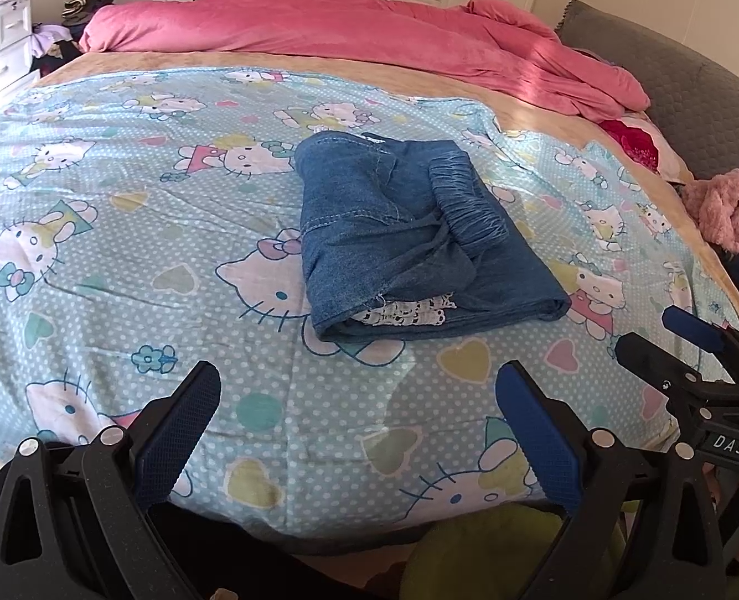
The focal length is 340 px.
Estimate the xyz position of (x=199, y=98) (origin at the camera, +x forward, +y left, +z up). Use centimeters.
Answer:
(36.2, 23.1, 27.2)

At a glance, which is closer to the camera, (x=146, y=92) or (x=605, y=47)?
(x=146, y=92)

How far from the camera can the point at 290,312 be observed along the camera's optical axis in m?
0.197

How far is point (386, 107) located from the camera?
420mm

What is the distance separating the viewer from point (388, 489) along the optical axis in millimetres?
161

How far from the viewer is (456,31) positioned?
0.842 meters

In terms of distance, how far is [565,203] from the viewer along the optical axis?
14.82 inches

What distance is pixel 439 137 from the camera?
15.83 inches

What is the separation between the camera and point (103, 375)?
5.65 inches

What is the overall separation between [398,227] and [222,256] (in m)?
0.117

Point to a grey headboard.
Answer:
(717, 103)

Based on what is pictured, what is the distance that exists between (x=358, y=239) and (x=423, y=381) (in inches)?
3.45

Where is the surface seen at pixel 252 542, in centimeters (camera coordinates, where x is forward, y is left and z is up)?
(14.6, 6.3, -13.7)

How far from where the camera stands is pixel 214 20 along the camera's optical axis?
19.81 inches

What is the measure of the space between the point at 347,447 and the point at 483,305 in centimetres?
11.5

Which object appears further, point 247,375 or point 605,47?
point 605,47

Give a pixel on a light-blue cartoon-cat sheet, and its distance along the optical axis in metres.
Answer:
[135, 252], 0.195 metres

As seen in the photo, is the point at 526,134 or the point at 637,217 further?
the point at 526,134

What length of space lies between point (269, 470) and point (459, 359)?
0.125 meters

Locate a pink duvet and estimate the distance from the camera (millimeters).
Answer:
(357, 26), 591 millimeters
